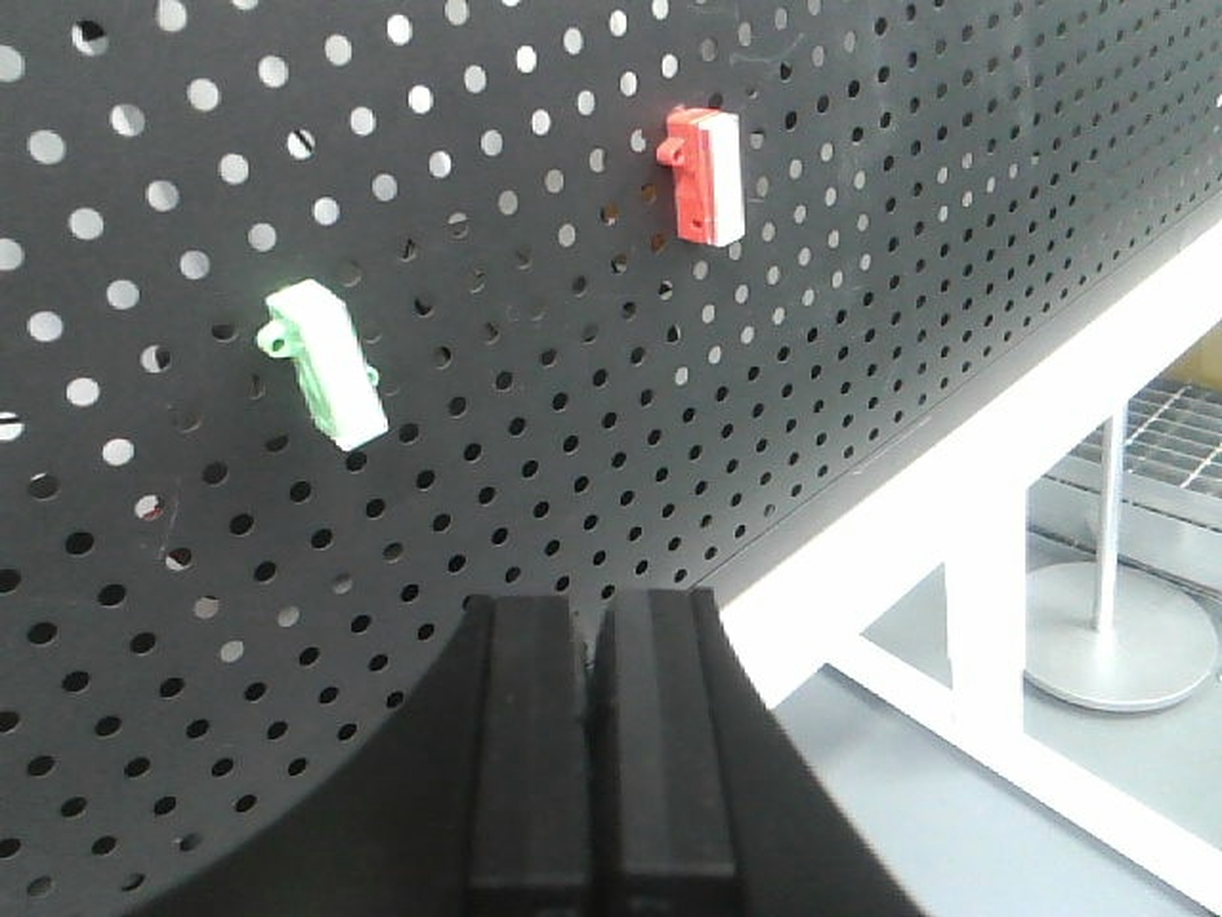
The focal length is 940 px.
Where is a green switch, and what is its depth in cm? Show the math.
Position in the image: (323, 363)
Edges: (282, 287), (362, 446)
Apparent size = sqrt((362 - 282)**2 + (446 - 287)**2) = 178 px
True size ~ 4.2 cm
Distance from the camera = focal length * true size / apparent size = 940 * 4.2 / 178 = 22.2 cm
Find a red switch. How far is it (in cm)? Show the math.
Position in the image: (701, 176)
Edges: (696, 108), (704, 244)
Apparent size = sqrt((704 - 696)**2 + (244 - 108)**2) = 136 px
True size ~ 3.9 cm
Distance from the camera = focal length * true size / apparent size = 940 * 3.9 / 136 = 27.0 cm
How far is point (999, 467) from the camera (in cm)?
42.5
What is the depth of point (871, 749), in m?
1.275
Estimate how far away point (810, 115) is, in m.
0.319
